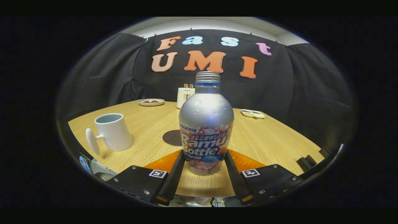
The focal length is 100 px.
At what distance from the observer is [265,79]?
2.329 feet

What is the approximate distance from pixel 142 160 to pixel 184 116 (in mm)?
146

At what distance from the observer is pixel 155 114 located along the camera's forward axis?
0.455 meters

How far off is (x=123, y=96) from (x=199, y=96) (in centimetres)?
99.0

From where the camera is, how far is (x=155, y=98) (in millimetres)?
889

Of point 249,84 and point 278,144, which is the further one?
point 249,84

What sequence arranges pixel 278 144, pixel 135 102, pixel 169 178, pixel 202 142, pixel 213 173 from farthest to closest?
1. pixel 135 102
2. pixel 278 144
3. pixel 213 173
4. pixel 202 142
5. pixel 169 178

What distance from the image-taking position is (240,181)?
2.62 inches

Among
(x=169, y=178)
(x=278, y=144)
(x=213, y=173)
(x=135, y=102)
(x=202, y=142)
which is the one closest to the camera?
(x=169, y=178)

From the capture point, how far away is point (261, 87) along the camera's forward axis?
0.742 metres

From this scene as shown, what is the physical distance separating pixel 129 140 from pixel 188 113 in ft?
0.622

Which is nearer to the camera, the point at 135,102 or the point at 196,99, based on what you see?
the point at 196,99

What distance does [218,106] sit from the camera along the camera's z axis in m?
0.096

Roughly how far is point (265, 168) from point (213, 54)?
91.9cm

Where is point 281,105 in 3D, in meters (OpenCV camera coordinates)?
(0.735, -0.118, 0.720)

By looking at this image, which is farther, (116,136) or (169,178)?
(116,136)

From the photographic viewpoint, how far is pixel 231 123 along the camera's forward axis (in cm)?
10.5

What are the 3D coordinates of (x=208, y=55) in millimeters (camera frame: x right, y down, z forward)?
(58, -587, 721)

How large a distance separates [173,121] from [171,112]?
0.155 m

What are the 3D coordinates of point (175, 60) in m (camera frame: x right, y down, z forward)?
(-0.233, -0.565, 0.765)

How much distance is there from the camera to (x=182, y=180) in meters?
0.128

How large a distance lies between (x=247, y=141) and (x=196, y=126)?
0.765ft

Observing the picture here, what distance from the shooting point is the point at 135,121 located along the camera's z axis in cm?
34.3
